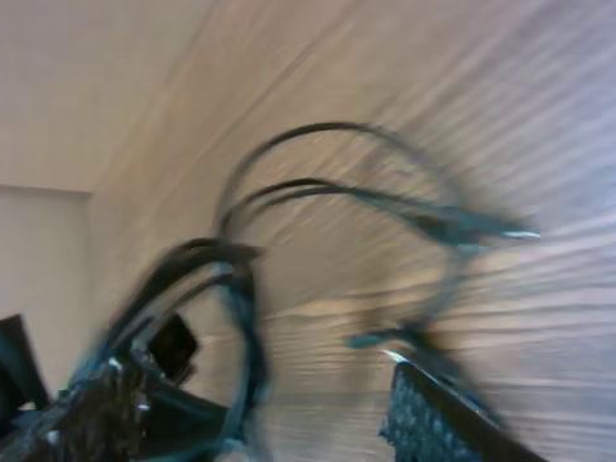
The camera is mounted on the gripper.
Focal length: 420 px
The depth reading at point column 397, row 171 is 29.0 cm.
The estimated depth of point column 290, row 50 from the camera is 37.6 cm.
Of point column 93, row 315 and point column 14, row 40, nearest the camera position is point column 14, row 40.
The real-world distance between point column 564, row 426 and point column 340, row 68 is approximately 27.1 cm.
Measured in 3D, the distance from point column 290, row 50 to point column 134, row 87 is 33.9 cm.
